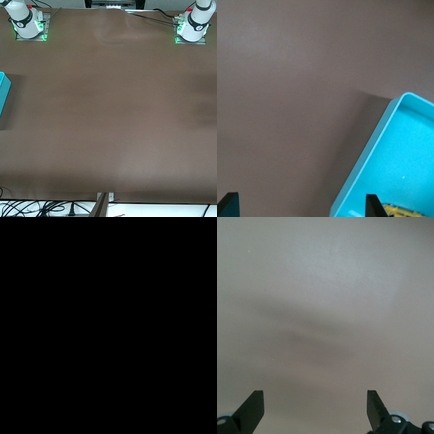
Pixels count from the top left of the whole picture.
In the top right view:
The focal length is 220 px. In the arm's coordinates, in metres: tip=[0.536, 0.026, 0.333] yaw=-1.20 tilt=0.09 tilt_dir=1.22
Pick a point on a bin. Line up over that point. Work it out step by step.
Bin: pixel (428, 153)
Spot straight below the gripper: (322, 138)
Gap right in the image ≈ 0.238 m
Gap up in the image ≈ -0.037 m
Image right, in the arm's axes = (cos(yaw), sin(yaw)) = (cos(-1.20), sin(-1.20)) = (0.362, -0.932)
Image up, in the arm's axes = (-sin(yaw), cos(yaw)) = (0.932, 0.362)
Move = gap right · image right + gap up · image up = 0.238 · (0.362, -0.932) + (-0.037) · (0.932, 0.362) = (0.052, -0.235) m
Goal = tip + move = (0.536, 0.026) + (0.052, -0.235) = (0.588, -0.209) m
Length of the move = √(0.052² + (-0.235)²) = 0.241 m
Lined up before the move (within 0.02 m)? 0.241 ≥ 0.02, so no
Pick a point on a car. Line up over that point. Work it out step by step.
Car: pixel (406, 215)
Spot straight below the gripper: (322, 138)
Gap right in the image ≈ 0.183 m
Gap up in the image ≈ -0.170 m
Image right, in the arm's axes = (cos(yaw), sin(yaw)) = (cos(-1.20), sin(-1.20)) = (0.362, -0.932)
Image up, in the arm's axes = (-sin(yaw), cos(yaw)) = (0.932, 0.362)
Move = gap right · image right + gap up · image up = 0.183 · (0.362, -0.932) + (-0.170) · (0.932, 0.362) = (-0.092, -0.232) m
Goal = tip + move = (0.536, 0.026) + (-0.092, -0.232) = (0.444, -0.206) m
Length of the move = √((-0.092)² + (-0.232)²) = 0.250 m
Lined up before the move (within 0.02 m)? 0.250 ≥ 0.02, so no
